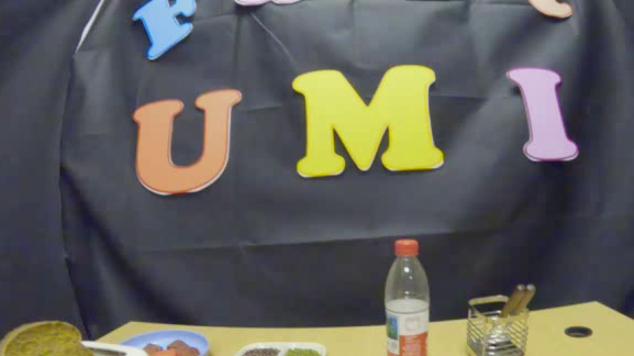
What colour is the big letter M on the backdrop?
The letter M is yellow.

Need depth of the surface at x=535, y=196 from the camera. Give it in mm.
761

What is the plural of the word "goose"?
Geese

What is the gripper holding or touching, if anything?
No gripper can be clearly seen in the photo, so I can't tell whether it is holding or touching anything.

What's the distance from my viewpoint to the surface at x=113, y=108, in mm?
888

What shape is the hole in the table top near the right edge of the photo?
Round or oval

What's the depth of the surface at x=357, y=21 in this frame, in mm?
888

Could you estimate how far the small blue plate seen at x=170, y=351 is from the camera, in mm?
525

